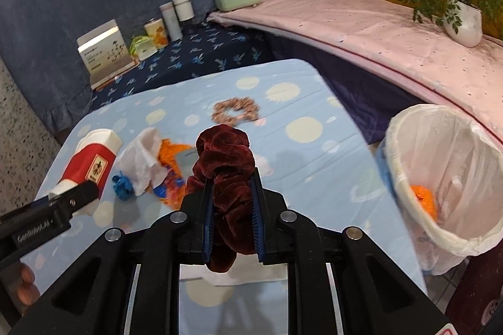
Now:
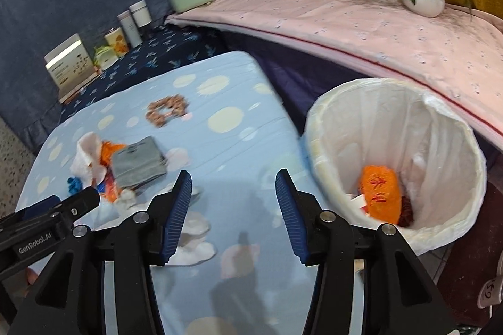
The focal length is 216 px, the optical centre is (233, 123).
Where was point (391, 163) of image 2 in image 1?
[432, 183]
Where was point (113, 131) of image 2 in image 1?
[167, 128]
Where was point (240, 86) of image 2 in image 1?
[313, 97]
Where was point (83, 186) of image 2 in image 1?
[134, 187]
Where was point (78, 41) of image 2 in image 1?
[115, 28]
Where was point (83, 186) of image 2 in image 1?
[135, 188]
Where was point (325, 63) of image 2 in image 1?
[374, 81]
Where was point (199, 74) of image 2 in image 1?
[264, 78]
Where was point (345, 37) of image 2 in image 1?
[406, 61]
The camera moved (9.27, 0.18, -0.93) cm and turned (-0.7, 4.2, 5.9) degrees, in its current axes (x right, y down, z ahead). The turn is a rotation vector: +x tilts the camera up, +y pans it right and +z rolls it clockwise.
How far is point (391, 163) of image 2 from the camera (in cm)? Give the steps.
In image 1: (432, 183)
Lens distortion: too large to triangulate
Depth ~ 32.6 cm
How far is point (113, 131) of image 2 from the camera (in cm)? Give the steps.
In image 1: (167, 128)
Lens distortion: too large to triangulate
Depth ~ 38.1 cm
